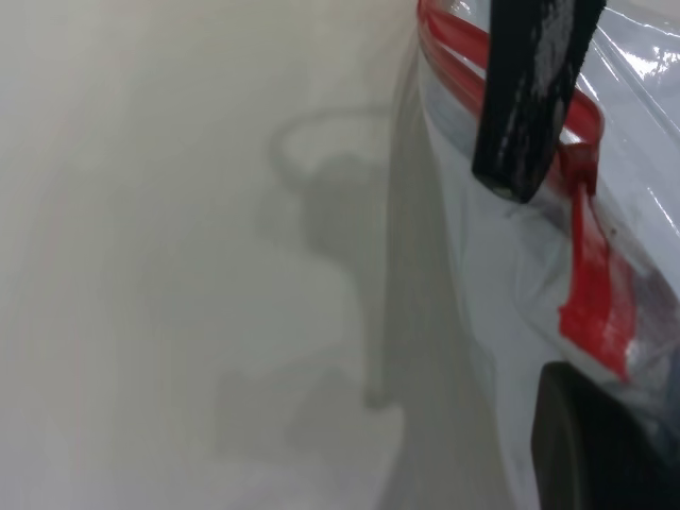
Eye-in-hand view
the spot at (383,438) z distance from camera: 23.9 cm.
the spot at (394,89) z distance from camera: 32.5 cm.
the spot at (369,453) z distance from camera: 23.5 cm.
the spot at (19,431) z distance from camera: 23.7 cm.
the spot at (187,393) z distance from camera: 24.5 cm.
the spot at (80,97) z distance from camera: 31.6 cm.
